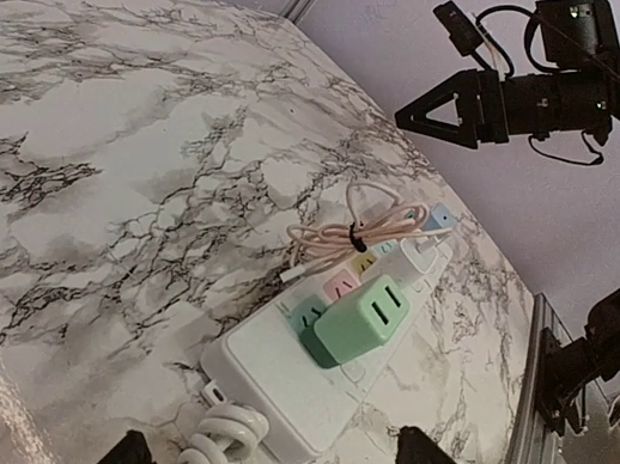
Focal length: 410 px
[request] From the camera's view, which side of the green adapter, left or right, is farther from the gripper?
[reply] right
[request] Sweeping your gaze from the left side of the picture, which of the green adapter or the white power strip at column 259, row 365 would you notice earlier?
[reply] the white power strip
